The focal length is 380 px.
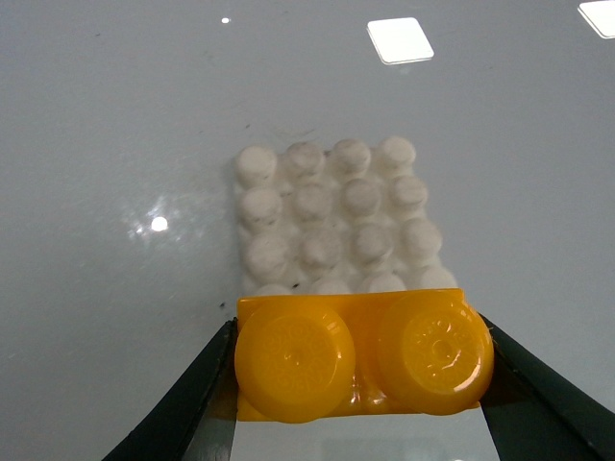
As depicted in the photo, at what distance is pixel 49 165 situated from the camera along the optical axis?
0.265 metres

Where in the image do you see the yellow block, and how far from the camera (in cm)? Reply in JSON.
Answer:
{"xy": [360, 360], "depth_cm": 8.8}

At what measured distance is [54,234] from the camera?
24.5 cm

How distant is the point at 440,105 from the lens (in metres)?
0.326

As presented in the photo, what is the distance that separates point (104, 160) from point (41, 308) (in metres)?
0.107

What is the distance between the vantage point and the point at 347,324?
0.297 ft

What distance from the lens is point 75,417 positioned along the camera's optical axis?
20.6 centimetres

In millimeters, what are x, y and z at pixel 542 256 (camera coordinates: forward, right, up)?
(271, 168, -15)

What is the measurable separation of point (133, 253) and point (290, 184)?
11.1 centimetres

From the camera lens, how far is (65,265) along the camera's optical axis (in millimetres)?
238

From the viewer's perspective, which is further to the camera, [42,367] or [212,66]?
[212,66]

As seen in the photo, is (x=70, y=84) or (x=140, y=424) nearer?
(x=140, y=424)

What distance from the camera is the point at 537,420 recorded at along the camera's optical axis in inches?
2.82

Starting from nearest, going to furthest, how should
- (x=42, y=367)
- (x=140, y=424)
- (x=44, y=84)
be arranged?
(x=140, y=424) < (x=42, y=367) < (x=44, y=84)

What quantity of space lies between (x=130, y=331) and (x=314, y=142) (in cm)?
18.3

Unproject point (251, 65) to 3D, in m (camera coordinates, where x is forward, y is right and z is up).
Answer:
(0.323, -0.047, 0.144)

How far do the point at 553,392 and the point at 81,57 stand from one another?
37.4 cm

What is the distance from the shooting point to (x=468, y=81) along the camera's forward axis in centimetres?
34.3
